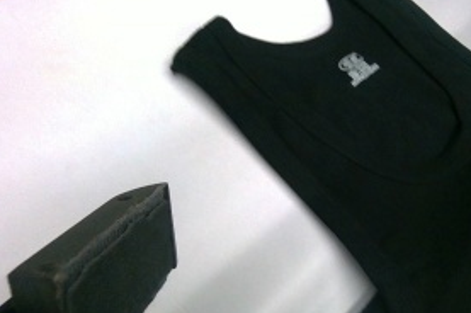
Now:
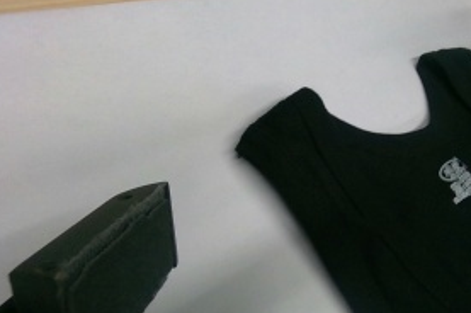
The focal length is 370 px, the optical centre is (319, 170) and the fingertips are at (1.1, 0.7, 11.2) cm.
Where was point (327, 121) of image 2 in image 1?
[239, 41]
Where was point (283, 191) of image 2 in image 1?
[209, 91]
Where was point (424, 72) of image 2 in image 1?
out of view
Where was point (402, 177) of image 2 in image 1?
[305, 72]
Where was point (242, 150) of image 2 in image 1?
[176, 68]
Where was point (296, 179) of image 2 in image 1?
[218, 82]
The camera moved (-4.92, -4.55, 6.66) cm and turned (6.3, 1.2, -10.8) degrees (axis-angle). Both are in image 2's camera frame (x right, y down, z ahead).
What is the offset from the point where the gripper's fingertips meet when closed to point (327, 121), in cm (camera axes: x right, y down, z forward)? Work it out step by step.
Match in image 1: (239, 41)
Lens distortion: small
Corrected for the turn = (239, 41) rotated by (-6.3, -1.2, 10.8) degrees = (255, 72)
Parallax in x = 255 − 327 = -72 px
Pixels from centre = 255 − 319 = -64 px
Depth = (focal length × move right − pixels from centre × move ahead) / parallax = (370 × (-4.92) − (-64) × 6.66) / (-72) = (-1820.4 − (-426.24)) / (-72) = -1394.16 / (-72) = 19.4 cm
Right of the camera = (x − centre x) × depth / focal length = (327 − 319) × 19.4 / 370 = 0.4 cm
Down from the camera = (y − centre y) × depth / focal length = (121 − 170) × 19.4 / 370 = -2.6 cm
From the fingertips = (right, down, depth) − fingertips = (0.4, -2.6, 19.4) − (1.1, 0.7, 11.2) = (-0.7, -3.3, 8.2) cm
Between the fingers? no
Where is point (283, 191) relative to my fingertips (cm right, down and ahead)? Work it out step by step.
Match in image 1: (209, 91)
Lens distortion: small
Corrected for the turn = (209, 91) rotated by (-6.3, -1.2, 10.8) degrees = (216, 113)
Parallax in y = 113 − 191 = -78 px
Pixels from centre = 113 − 170 = -57 px
Depth = (focal length × move down − pixels from centre × move ahead) / parallax = (370 × (-4.55) − (-57) × 6.66) / (-78) = (-1683.5 − (-379.62)) / (-78) = -1303.88 / (-78) = 16.7 cm
Right of the camera = (x − centre x) × depth / focal length = (283 − 319) × 16.7 / 370 = -1.6 cm
Down from the camera = (y − centre y) × depth / focal length = (191 − 170) × 16.7 / 370 = 0.9 cm
From the fingertips = (right, down, depth) − fingertips = (-1.6, 0.9, 16.7) − (1.1, 0.7, 11.2) = (-2.7, 0.2, 5.5) cm
Between the fingers? no
